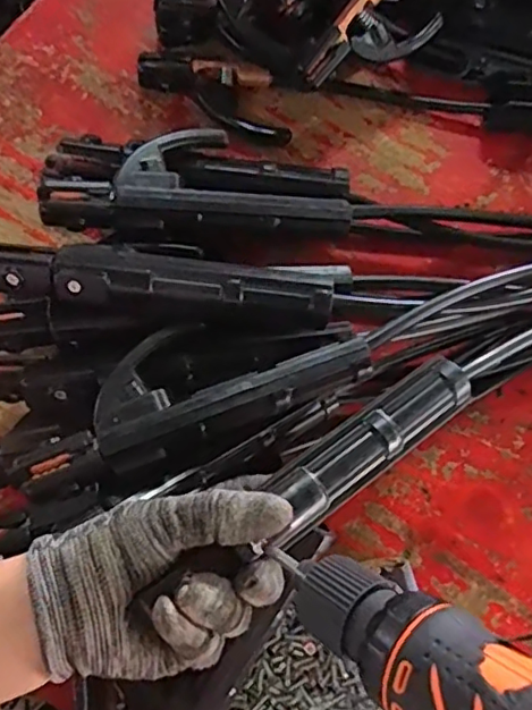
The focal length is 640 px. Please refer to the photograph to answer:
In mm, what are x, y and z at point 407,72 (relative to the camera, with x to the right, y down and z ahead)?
(117, -233, 537)

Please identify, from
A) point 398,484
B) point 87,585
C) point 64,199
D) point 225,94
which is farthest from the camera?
point 225,94

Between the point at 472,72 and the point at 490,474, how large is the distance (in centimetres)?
31.6

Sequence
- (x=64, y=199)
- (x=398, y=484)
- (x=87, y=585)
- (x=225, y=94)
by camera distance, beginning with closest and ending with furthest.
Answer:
(x=87, y=585)
(x=64, y=199)
(x=398, y=484)
(x=225, y=94)

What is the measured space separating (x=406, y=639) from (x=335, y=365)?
182 mm

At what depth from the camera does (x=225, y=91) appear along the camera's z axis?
0.523 metres

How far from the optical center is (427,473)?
1.478ft

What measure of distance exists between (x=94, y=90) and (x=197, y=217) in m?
0.195

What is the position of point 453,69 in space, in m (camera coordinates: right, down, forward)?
(0.150, -0.229, 0.523)

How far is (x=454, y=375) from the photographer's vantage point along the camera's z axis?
0.346 metres

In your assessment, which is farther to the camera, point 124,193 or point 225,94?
point 225,94

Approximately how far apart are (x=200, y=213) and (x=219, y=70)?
6.66 inches

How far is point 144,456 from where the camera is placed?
1.107ft

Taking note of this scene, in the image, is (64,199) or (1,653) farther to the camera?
(64,199)

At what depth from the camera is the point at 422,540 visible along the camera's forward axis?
17.06 inches

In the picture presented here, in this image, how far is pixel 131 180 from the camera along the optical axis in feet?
1.316

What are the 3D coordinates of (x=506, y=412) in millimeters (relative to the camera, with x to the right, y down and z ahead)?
(173, 41, 464)

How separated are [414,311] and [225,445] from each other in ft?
0.451

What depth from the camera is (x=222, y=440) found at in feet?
1.193

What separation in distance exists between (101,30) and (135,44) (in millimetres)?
32

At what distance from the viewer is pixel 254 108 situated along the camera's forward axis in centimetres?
52.9

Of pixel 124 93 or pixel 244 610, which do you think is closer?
pixel 244 610

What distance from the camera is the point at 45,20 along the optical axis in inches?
21.26
